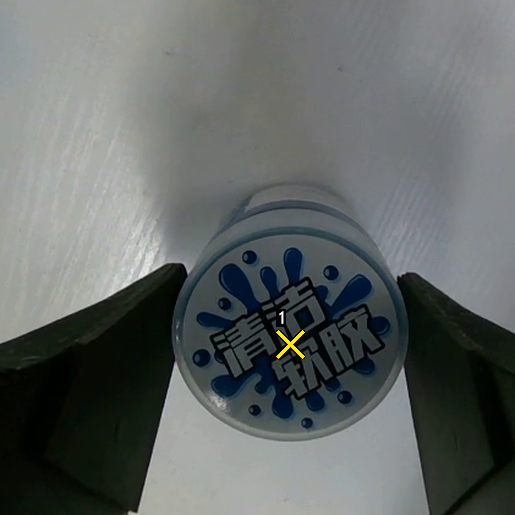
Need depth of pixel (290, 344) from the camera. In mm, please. 125 millimeters.
